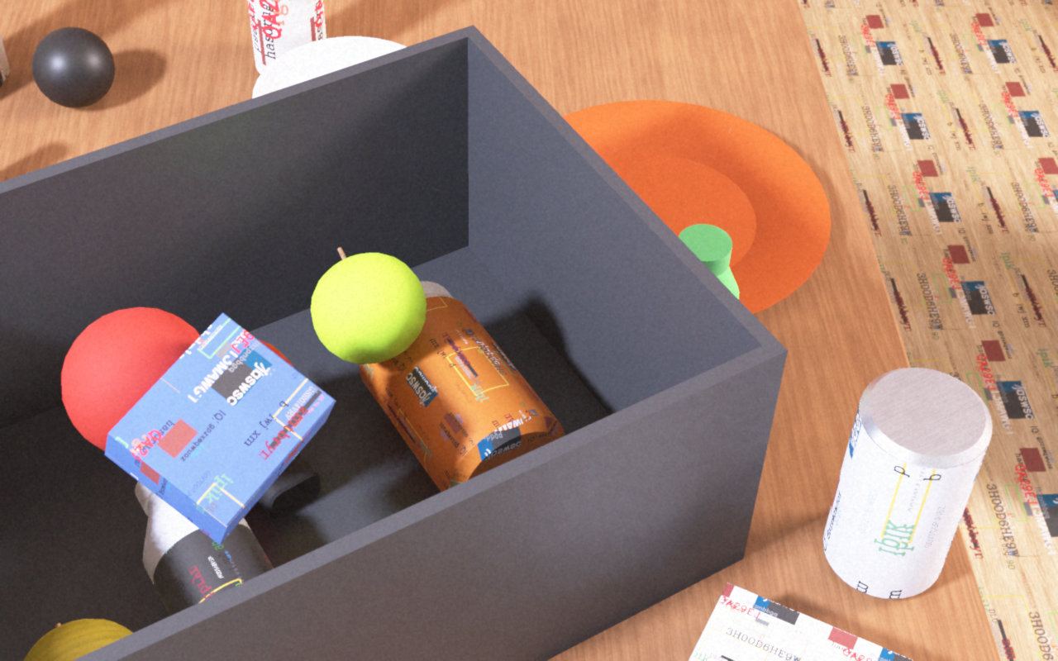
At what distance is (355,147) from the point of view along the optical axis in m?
0.92

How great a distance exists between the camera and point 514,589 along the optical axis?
75.4cm

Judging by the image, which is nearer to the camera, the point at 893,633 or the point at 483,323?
the point at 893,633

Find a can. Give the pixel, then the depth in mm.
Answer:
[905, 481], 777 mm

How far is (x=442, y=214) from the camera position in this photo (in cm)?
99.9

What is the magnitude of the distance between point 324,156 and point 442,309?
0.379 feet

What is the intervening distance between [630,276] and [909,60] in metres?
1.94

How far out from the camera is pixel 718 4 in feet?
4.04

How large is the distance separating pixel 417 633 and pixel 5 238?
0.31 meters

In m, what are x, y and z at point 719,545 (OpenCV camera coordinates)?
(0.102, 0.116, 0.842)

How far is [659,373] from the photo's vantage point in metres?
0.85

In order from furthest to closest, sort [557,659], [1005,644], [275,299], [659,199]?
[1005,644]
[659,199]
[275,299]
[557,659]

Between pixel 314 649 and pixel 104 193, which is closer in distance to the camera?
pixel 314 649

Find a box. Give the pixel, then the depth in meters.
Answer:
(219, 428), 0.728 meters

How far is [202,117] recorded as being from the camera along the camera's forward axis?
854 millimetres

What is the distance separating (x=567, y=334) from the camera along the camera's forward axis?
94.4 centimetres

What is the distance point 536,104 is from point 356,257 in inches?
5.21

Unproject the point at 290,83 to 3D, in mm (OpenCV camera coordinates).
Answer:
(-169, -175, 1112)

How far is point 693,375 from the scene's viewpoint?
820mm
